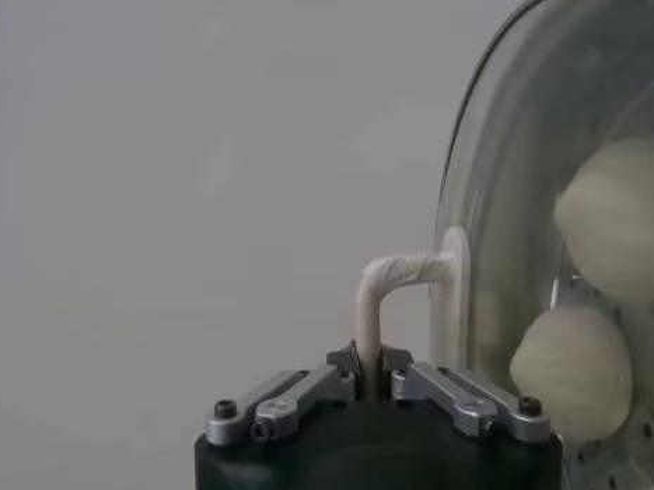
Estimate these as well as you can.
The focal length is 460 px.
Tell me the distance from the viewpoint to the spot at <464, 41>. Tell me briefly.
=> 52.3 cm or so.
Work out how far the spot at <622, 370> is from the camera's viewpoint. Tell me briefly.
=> Depth: 22.5 cm.
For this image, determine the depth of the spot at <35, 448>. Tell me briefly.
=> Depth: 47.7 cm.
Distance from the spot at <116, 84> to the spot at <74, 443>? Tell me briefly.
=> Estimated: 38.6 cm.
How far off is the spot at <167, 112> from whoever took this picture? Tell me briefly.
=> Approximately 51.5 cm.
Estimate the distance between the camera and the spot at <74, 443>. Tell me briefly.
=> The depth is 47.6 cm.
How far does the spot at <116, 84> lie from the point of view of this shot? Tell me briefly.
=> That's 51.9 cm.
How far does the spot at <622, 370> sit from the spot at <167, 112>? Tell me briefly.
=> Somewhere around 48.4 cm.
